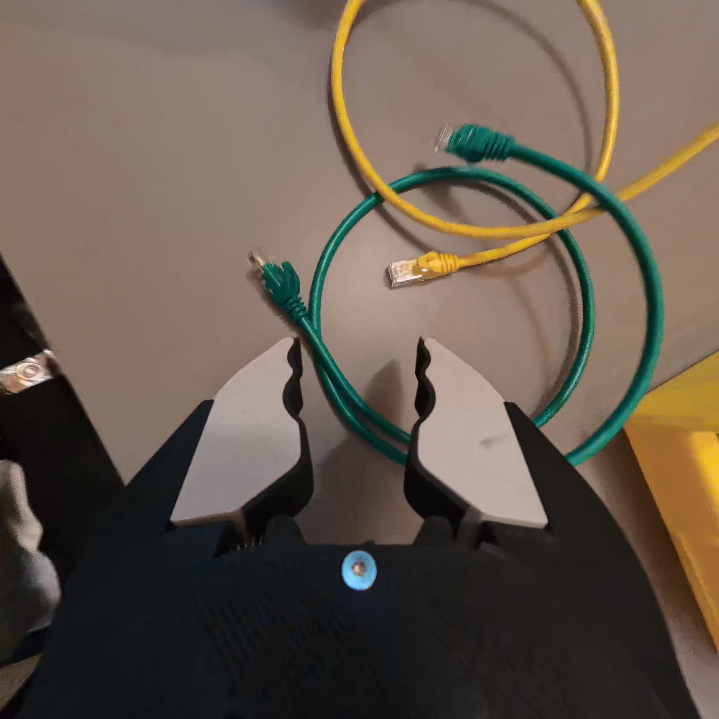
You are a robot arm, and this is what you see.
The spot at (x=113, y=289) sits 15cm from the camera.
The spot at (x=582, y=161) and the table at (x=155, y=155) are 25cm apart.
The estimated distance from the spot at (x=50, y=705) to the spot at (x=113, y=289) is 15cm.
Looking through the camera, the table at (x=155, y=155) is about 15cm away.
Between the spot at (x=701, y=443) and the spot at (x=651, y=79), the distance is 25cm.
